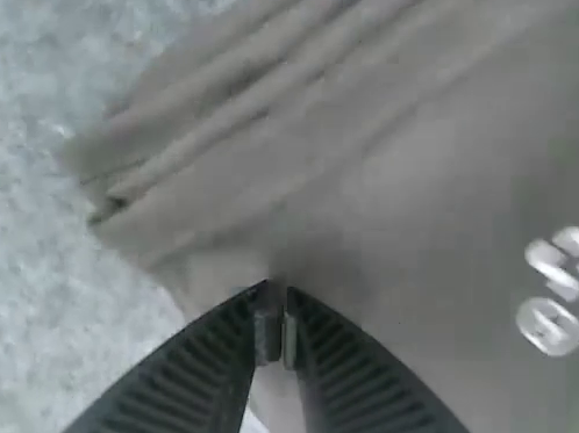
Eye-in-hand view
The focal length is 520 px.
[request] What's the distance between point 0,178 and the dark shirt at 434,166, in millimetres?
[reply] 111 mm
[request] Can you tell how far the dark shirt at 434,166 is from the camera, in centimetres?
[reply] 12.5 cm
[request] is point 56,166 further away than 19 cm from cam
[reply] no
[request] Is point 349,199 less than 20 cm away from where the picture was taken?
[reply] yes
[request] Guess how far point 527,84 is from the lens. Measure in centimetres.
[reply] 11.7 cm
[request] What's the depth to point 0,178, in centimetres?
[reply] 14.1 cm
